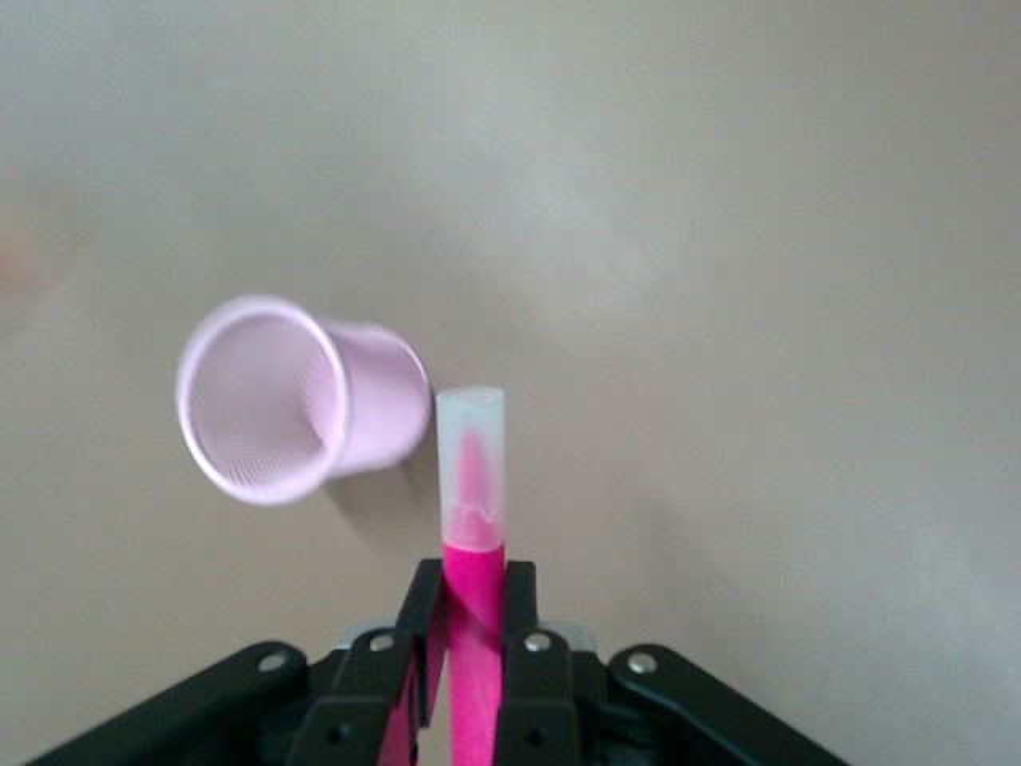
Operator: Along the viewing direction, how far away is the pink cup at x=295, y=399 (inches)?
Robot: 14.4 inches
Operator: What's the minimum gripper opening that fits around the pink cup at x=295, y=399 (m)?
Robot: 0.086 metres
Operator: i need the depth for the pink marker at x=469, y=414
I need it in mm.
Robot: 137 millimetres
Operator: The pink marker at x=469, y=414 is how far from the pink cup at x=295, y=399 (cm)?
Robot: 25.7 centimetres
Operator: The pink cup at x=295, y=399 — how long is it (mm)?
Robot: 123 millimetres
